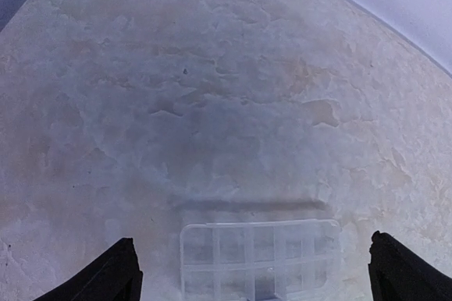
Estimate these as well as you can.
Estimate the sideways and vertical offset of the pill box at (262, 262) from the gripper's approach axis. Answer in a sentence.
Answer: The gripper should go 0.9 centimetres right and 10.5 centimetres down.
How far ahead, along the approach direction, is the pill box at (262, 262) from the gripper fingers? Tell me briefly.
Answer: Approximately 6.7 centimetres.
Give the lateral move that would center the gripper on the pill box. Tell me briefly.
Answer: 0.9 centimetres right, approximately.
